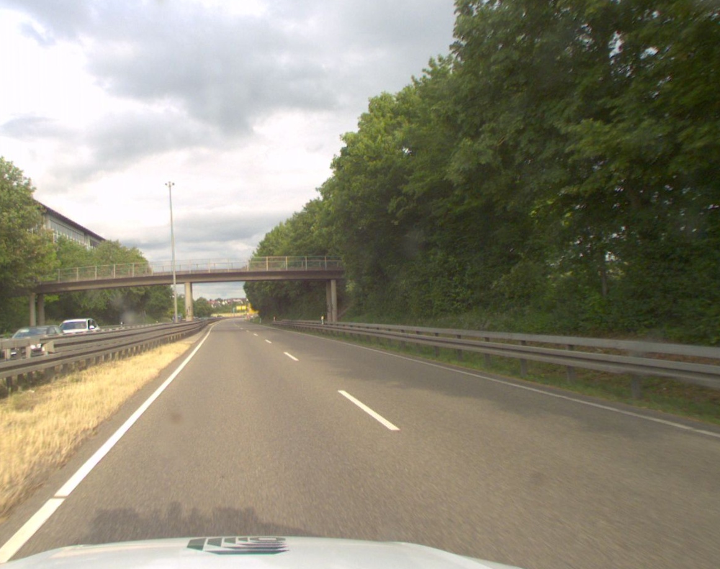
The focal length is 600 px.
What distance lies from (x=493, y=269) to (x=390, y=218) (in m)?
10.3

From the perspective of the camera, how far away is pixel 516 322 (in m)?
23.9

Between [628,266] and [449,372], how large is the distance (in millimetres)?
5060

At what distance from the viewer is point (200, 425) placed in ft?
26.2

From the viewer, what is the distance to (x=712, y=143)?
13.9 meters

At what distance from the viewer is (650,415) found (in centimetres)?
930

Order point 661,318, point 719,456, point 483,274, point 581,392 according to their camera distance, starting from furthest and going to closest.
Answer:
point 483,274 → point 661,318 → point 581,392 → point 719,456

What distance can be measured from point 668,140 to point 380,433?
36.7ft

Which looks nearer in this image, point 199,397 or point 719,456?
point 719,456

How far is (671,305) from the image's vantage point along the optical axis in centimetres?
1562

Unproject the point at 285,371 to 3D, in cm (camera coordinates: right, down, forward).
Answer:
(-208, 225, 1568)

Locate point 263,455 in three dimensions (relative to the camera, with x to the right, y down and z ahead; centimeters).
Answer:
(-109, 183, 641)

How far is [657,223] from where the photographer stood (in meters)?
16.0

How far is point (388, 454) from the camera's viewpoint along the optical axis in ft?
21.9

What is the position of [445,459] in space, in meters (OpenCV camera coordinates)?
(0.79, 1.77, 6.44)

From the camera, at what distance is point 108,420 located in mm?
8167

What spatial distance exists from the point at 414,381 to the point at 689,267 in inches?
264

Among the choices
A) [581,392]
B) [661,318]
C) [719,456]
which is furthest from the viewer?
[661,318]

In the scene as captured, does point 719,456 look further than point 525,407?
No

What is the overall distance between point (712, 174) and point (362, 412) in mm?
10362

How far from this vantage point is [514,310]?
2476 cm

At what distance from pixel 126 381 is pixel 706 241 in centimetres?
1248

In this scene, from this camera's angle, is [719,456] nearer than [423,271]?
Yes
